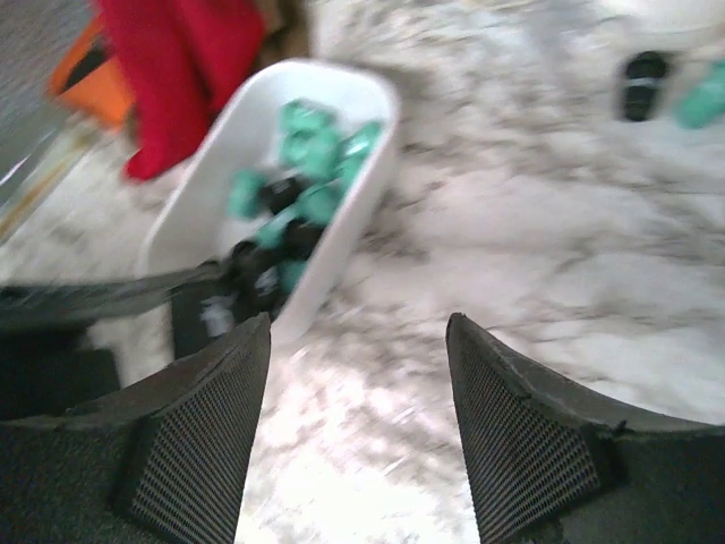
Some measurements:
Report the point-to-point distance between the point at [323, 162] and the point at [489, 475].
[A] 532 millimetres [B] 310 millimetres
-> [B]
How far off is the point at [50, 74] from whoever took this picture?
[A] 67 millimetres [B] 295 millimetres [C] 616 millimetres [D] 141 millimetres
-> [C]
Which object has the greater depth, the point at [105, 186] or the point at [323, 162]?
[A] the point at [105, 186] [B] the point at [323, 162]
-> [A]
Looking at this photo, what's the depth of the point at [235, 39]?
[A] 440 millimetres [B] 249 millimetres
-> [A]
For this image, determine the depth of the point at [246, 255].
[A] 851 millimetres [B] 545 millimetres [C] 349 millimetres [D] 1330 millimetres
-> [C]
